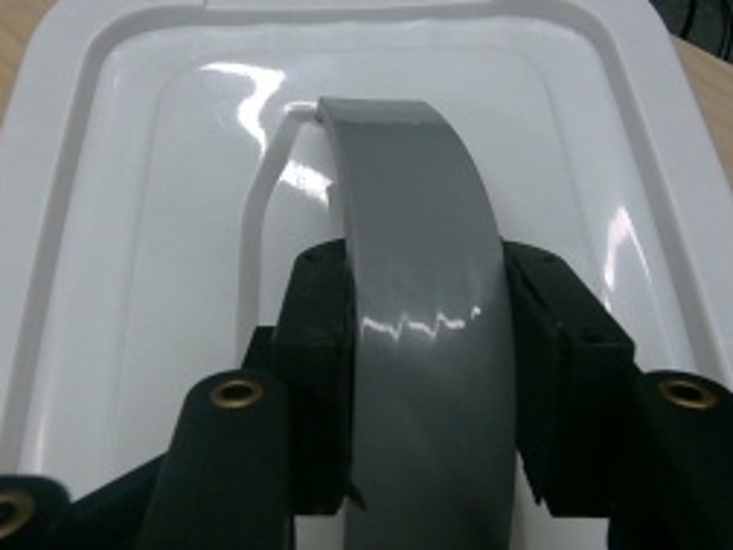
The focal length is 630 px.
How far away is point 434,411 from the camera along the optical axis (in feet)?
0.279

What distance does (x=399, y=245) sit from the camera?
9.4 cm

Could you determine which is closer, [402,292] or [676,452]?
[676,452]

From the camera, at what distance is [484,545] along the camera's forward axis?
87mm

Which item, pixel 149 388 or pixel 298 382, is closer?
pixel 298 382

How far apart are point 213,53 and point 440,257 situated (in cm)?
16.1

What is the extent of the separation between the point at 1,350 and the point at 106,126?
0.269 feet

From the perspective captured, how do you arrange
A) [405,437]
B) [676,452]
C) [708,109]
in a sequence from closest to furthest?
1. [676,452]
2. [405,437]
3. [708,109]

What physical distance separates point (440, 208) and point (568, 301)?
28mm

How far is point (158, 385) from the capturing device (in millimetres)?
174

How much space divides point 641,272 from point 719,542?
0.147 metres

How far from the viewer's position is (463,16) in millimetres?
224

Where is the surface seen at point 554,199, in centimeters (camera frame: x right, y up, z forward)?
(5.9, 2.4, 19.7)

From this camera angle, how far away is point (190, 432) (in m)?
0.064

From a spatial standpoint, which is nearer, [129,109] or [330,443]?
[330,443]

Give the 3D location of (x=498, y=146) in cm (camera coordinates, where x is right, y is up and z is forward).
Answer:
(4.3, 4.2, 20.4)

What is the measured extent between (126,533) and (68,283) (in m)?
0.139

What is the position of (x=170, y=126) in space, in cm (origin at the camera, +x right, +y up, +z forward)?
(-6.5, 5.0, 20.9)

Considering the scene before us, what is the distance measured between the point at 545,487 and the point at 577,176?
0.463 ft

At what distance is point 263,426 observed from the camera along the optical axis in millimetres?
65

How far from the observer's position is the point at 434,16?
0.223 m

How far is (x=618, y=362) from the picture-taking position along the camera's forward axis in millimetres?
74

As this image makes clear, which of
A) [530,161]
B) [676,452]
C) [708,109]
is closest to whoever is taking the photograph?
[676,452]
